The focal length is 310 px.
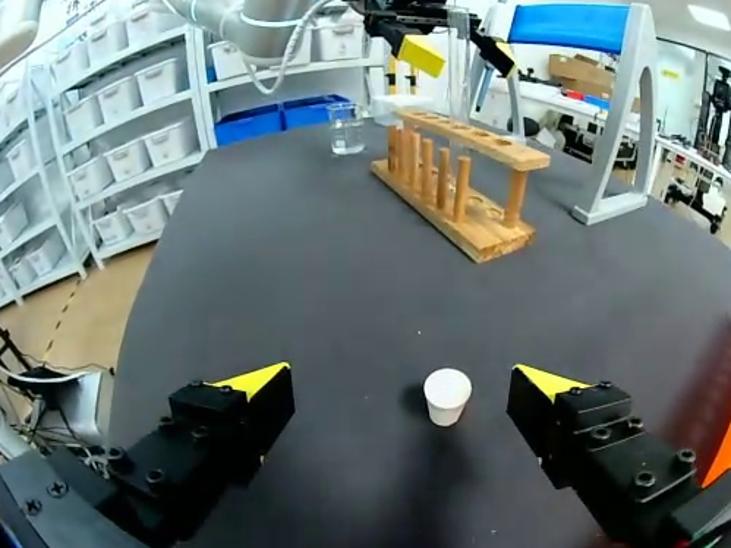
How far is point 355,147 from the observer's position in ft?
1.637

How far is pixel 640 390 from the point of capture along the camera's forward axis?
12.2cm

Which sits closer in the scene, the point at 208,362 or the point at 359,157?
the point at 208,362

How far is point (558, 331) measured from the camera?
173mm

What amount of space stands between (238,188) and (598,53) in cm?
465.1

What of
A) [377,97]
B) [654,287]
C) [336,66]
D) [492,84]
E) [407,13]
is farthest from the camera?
[492,84]

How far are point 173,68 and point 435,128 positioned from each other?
191.4 centimetres

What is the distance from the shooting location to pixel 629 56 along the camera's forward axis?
0.533 ft

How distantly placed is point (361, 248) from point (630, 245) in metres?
0.281

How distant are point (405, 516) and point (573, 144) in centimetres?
369.5

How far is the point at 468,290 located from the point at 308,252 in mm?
141

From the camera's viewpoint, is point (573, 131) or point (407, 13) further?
point (573, 131)

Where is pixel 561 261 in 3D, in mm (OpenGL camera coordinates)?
(168, 9, -228)

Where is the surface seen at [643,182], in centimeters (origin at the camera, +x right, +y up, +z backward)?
(36.8, 12.1, -27.4)

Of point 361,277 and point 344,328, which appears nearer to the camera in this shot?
point 344,328

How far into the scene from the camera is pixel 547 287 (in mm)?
207

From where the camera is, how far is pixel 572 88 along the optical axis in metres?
2.315

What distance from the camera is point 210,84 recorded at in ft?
4.578

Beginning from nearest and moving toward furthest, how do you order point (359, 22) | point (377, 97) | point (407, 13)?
point (407, 13) → point (377, 97) → point (359, 22)

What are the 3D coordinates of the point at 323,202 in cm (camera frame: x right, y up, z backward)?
(-5.1, 8.3, -35.4)

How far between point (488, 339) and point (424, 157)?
190 mm

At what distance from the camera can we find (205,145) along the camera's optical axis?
1605mm

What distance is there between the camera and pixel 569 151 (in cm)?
270.5
